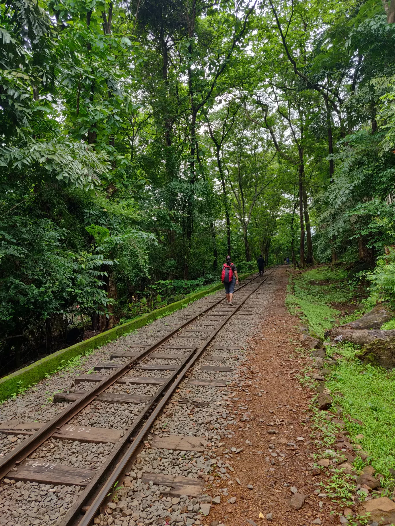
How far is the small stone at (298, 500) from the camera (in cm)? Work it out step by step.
Edge pixels: (301, 493), (293, 509)
Real size ≈ 15.8 cm
Size in the image = √((301 − 293)² + (509 − 493)²) = 18 px
Focal length ≈ 270 px
Depth = focal length × real size ÷ size in the image = 270 × 15.8 ÷ 18 = 237.0 cm
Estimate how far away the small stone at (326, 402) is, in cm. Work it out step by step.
Edge pixels: (323, 393), (323, 410)
Real size ≈ 23.5 cm
Size in the image = 410 − 393 = 17 px
Depth = focal length × real size ÷ size in the image = 270 × 23.5 ÷ 17 = 373.2 cm
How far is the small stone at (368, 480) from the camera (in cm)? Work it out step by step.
Edge pixels: (357, 477), (381, 485)
Real size ≈ 23.2 cm
Size in the image = √((381 − 357)² + (485 − 477)²) = 25 px
Depth = focal length × real size ÷ size in the image = 270 × 23.2 ÷ 25 = 250.6 cm
